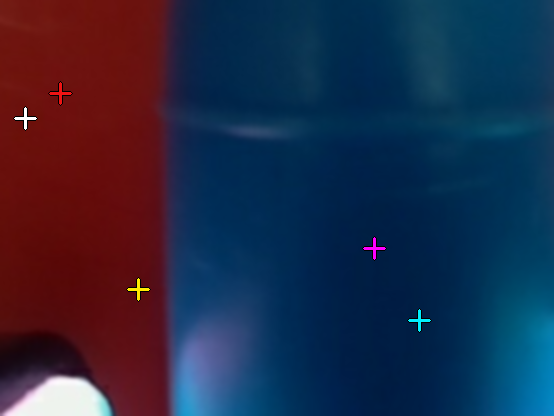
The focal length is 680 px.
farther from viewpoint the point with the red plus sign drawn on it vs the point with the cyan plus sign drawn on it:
the point with the red plus sign drawn on it
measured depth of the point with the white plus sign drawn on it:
9.9 cm
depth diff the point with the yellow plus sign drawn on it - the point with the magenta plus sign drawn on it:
3.7 cm
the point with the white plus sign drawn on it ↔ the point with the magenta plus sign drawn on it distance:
5.8 cm
